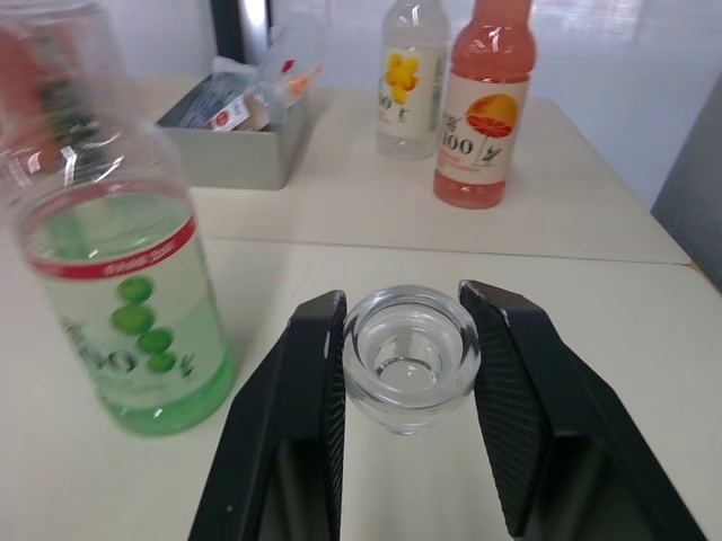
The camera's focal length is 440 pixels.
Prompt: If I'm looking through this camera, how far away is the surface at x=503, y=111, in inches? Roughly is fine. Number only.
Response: 13

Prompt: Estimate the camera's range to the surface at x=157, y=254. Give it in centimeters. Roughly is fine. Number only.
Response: 16

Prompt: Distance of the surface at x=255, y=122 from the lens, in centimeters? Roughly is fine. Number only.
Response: 37

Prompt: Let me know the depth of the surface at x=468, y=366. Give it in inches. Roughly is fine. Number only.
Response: 3

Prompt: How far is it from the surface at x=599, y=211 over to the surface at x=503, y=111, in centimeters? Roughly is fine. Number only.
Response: 14

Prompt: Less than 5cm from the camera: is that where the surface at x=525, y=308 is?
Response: no

